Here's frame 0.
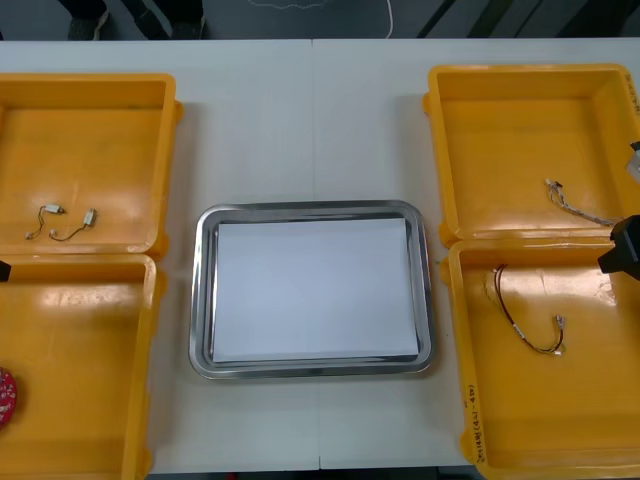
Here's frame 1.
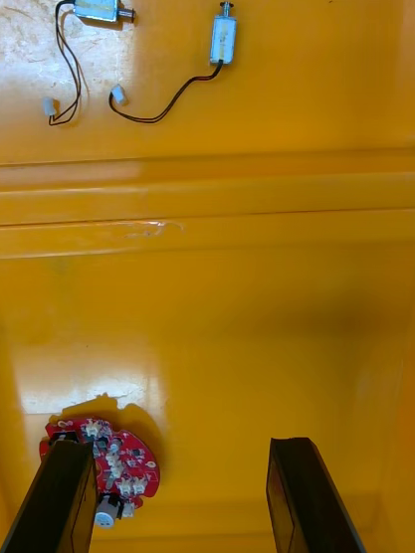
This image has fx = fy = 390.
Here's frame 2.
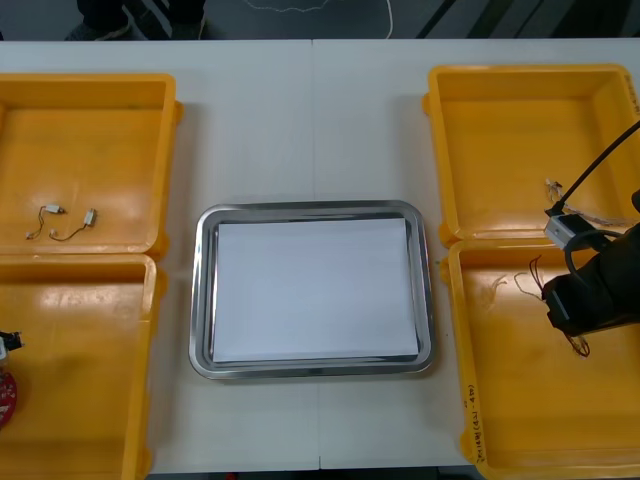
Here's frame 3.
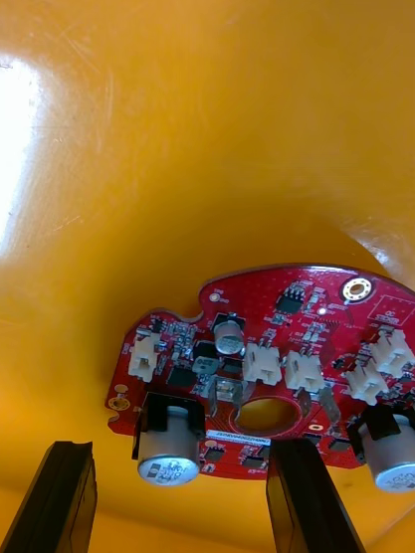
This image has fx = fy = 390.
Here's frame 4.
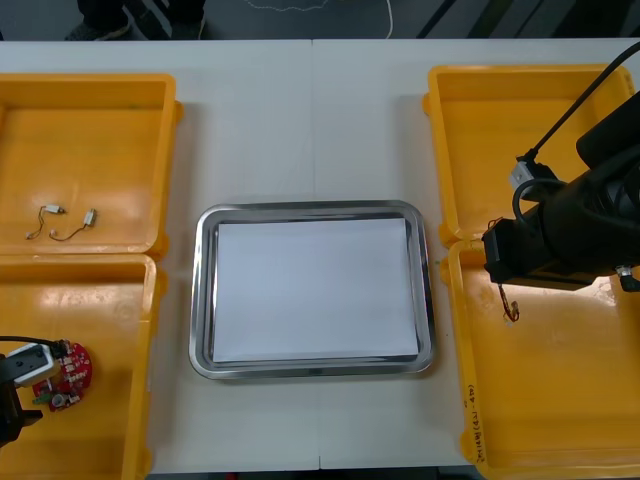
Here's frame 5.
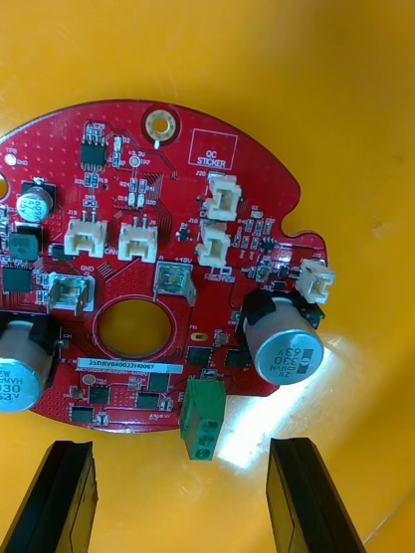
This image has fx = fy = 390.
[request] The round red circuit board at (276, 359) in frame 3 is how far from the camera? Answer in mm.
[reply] about 95 millimetres
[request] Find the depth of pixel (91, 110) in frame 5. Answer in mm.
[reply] about 75 millimetres
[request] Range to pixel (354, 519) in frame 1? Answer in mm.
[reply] about 327 millimetres
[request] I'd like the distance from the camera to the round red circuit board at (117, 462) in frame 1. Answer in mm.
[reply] about 277 millimetres
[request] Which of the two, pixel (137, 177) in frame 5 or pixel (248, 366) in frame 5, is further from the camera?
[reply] pixel (248, 366) in frame 5
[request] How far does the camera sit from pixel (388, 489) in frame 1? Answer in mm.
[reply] about 305 millimetres
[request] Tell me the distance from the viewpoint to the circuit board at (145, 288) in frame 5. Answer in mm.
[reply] about 95 millimetres
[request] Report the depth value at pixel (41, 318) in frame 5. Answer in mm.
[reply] about 93 millimetres
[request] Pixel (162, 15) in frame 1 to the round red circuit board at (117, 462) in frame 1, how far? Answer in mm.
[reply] about 281 millimetres
